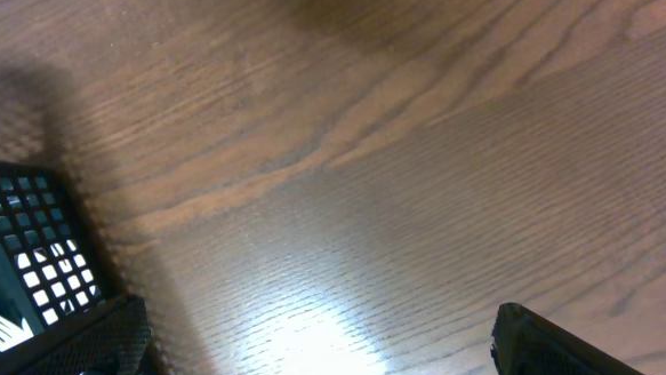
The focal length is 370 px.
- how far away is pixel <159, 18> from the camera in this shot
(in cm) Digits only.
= 26.3
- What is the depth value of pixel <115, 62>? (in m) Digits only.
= 0.266
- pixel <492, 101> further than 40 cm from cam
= No
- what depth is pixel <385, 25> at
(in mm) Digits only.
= 261
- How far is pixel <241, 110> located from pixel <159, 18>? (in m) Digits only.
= 0.089
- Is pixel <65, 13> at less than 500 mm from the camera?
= Yes
